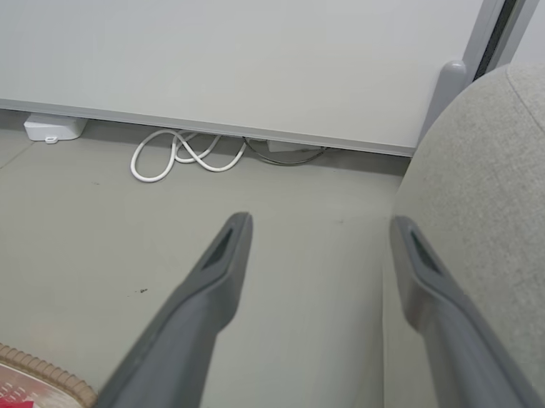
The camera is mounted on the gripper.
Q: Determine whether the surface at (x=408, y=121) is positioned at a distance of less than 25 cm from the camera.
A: no
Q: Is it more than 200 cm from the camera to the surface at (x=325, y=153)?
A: no
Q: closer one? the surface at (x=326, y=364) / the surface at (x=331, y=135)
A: surface at (x=326, y=364)
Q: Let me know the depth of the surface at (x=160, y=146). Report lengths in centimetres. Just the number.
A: 72.4
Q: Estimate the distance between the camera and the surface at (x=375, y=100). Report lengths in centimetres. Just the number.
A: 56.1
